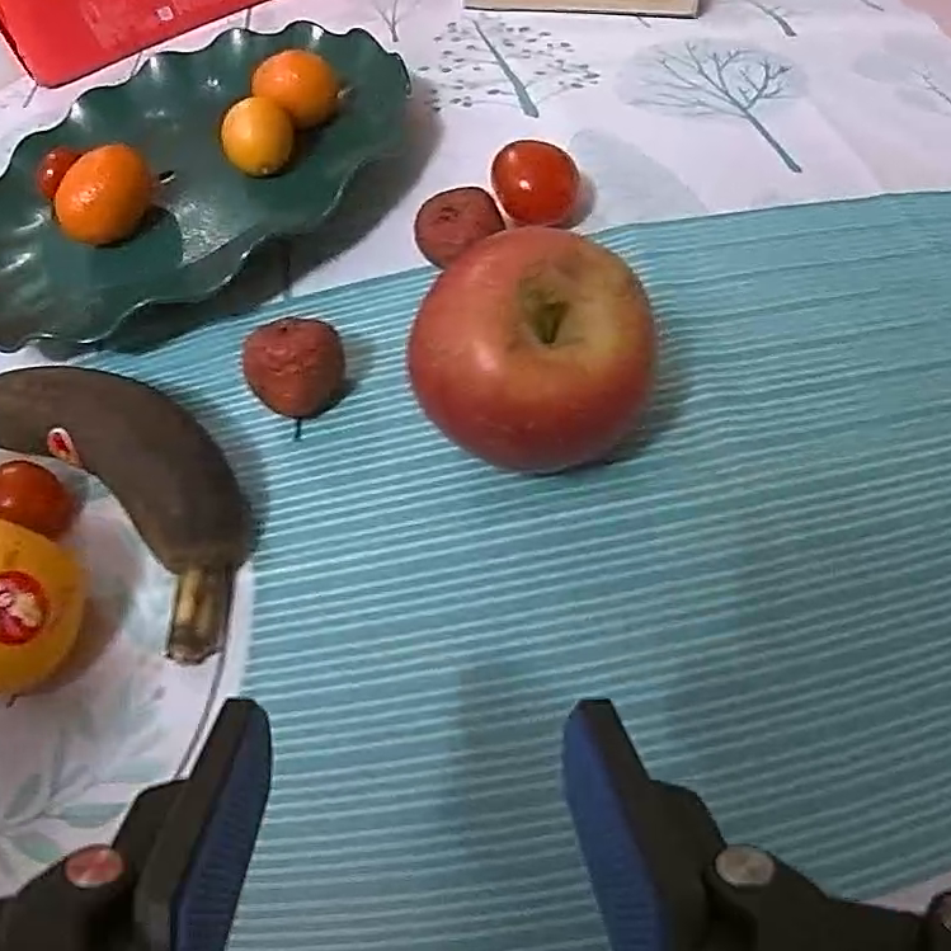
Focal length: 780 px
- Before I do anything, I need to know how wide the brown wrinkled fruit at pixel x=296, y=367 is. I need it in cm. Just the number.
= 3.1
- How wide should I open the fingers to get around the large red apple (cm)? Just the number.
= 6.0
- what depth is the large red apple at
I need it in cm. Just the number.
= 17.5
